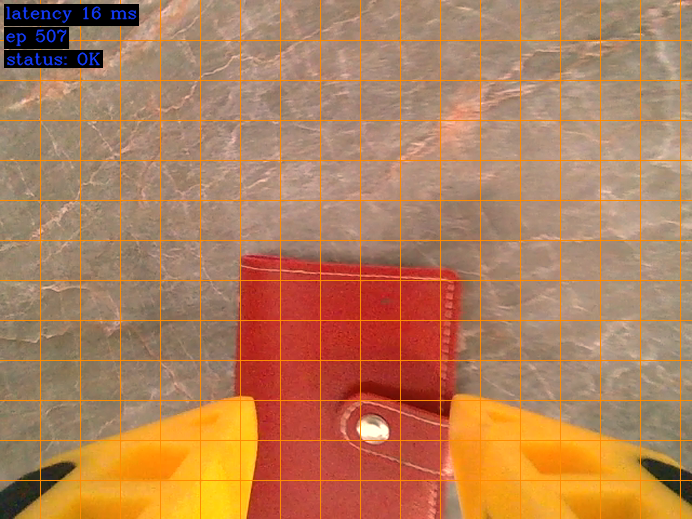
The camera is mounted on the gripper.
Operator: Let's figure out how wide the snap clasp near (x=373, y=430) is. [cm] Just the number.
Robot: 1.1
